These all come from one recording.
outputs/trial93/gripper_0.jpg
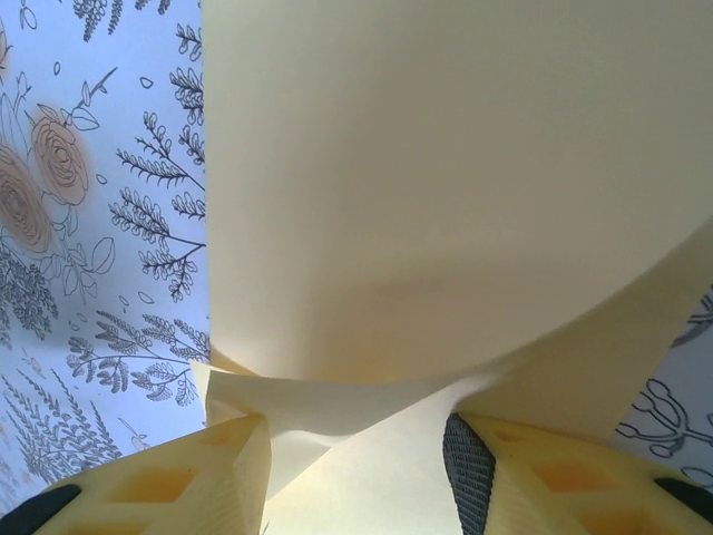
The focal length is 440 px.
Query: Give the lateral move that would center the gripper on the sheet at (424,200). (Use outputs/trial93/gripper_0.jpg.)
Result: right 1.0 cm
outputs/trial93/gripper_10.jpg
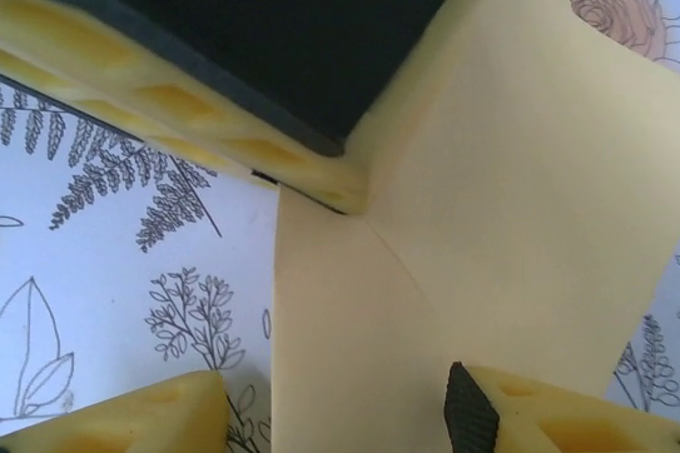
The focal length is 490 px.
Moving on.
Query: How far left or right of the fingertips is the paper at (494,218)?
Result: right 3.6 cm
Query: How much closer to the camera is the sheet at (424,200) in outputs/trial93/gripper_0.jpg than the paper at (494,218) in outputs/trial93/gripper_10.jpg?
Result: 3.5 cm
